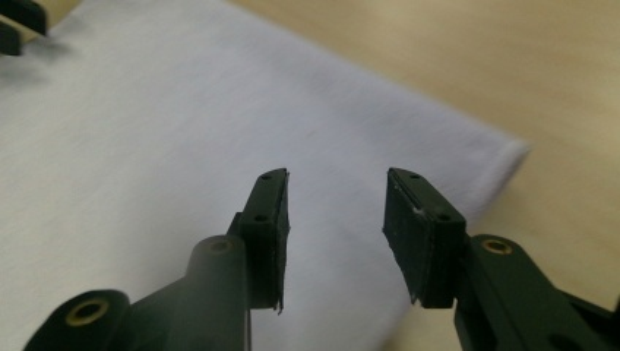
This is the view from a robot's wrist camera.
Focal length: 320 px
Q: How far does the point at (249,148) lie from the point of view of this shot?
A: Depth: 19.5 cm.
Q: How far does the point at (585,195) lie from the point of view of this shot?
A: Depth: 15.0 cm.
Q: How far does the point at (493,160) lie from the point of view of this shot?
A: Depth: 16.2 cm.
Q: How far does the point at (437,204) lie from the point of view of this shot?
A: Depth: 7.6 cm.
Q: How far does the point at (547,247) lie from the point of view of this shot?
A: Depth: 14.3 cm.
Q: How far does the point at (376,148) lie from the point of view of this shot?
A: Depth: 18.1 cm.
